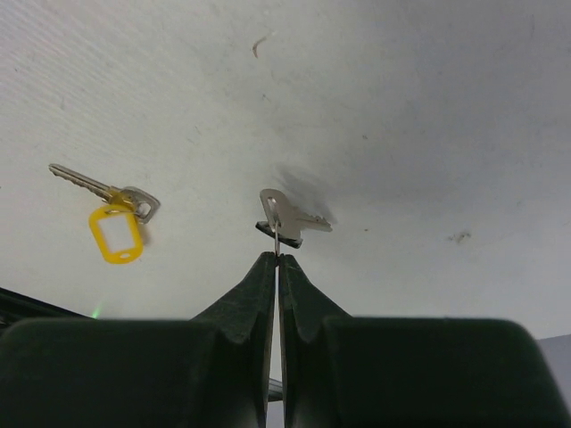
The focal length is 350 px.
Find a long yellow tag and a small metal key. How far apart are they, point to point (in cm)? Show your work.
Long yellow tag: at (111, 222), depth ~ 18.8 cm
Small metal key: at (131, 198), depth ~ 18.5 cm
Gap in the image plane ~ 1.8 cm
Depth gap = 18.8 - 18.5 = 0.3 cm
Total distance = sqrt(gap in the image plane**2 + depth gap**2) = sqrt(1.8**2 + 0.3**2) = 1.8 cm
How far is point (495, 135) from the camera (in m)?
0.138
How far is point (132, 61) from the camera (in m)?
0.124
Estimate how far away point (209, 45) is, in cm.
11.7
